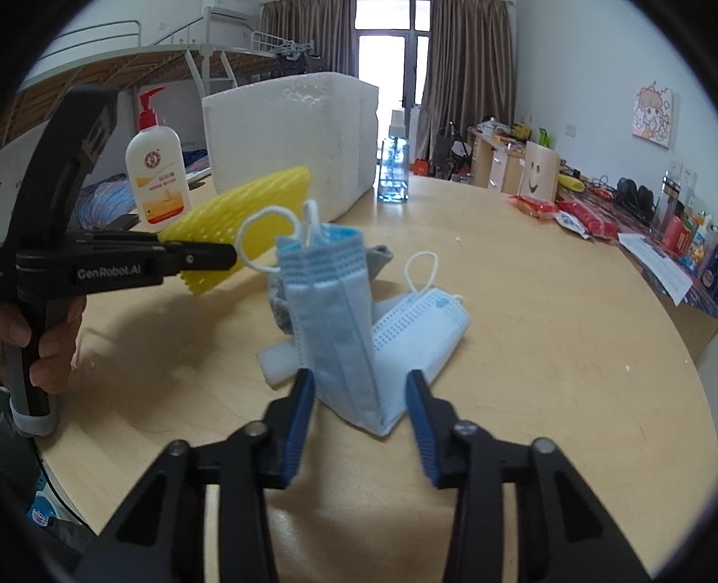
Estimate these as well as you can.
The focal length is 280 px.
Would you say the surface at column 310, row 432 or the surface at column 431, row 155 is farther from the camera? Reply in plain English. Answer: Of the two, the surface at column 310, row 432 and the surface at column 431, row 155, the farther is the surface at column 431, row 155.
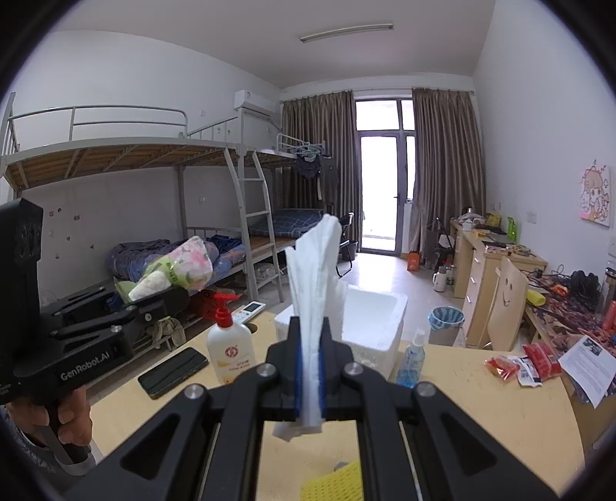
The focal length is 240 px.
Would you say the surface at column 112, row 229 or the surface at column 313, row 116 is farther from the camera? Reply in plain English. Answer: Of the two, the surface at column 112, row 229 and the surface at column 313, row 116, the farther is the surface at column 313, row 116.
